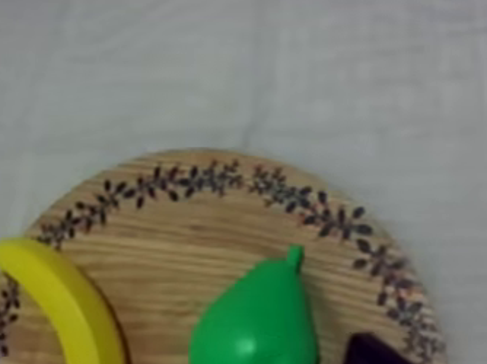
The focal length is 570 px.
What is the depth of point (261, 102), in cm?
37.9
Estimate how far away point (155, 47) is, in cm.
43.0
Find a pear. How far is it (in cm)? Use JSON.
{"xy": [254, 341], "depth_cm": 27.7}
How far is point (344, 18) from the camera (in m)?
0.367
